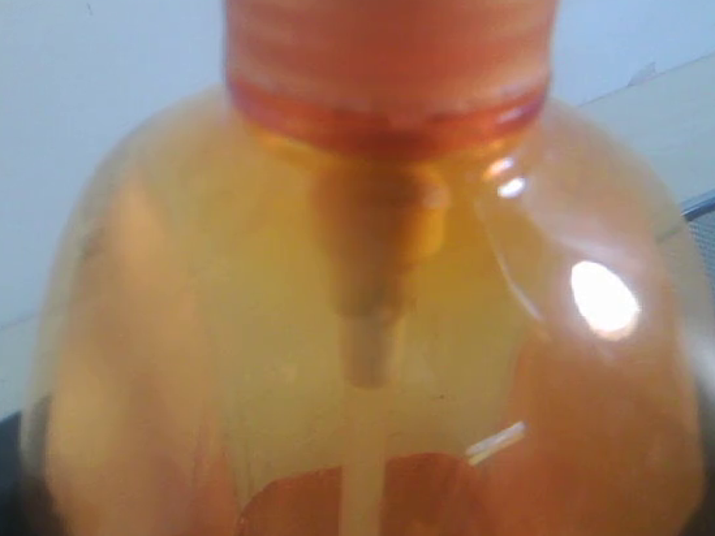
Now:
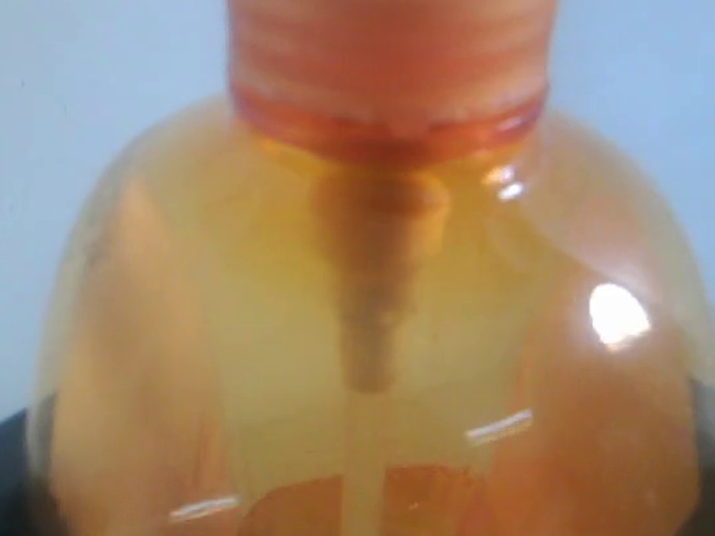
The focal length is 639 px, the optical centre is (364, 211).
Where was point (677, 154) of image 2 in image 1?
out of view
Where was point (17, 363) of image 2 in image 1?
out of view
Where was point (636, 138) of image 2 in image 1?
out of view
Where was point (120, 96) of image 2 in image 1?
out of view
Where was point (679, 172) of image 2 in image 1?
out of view
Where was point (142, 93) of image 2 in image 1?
out of view
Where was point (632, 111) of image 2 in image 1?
out of view
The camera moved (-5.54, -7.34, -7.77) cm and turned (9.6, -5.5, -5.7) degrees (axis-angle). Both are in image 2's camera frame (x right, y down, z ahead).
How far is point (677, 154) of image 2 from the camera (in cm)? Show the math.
In image 1: out of view, so can't triangulate
Depth ≈ 45.6 cm
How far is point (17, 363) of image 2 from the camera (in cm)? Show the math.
In image 1: out of view, so can't triangulate
Depth ≈ 48.7 cm
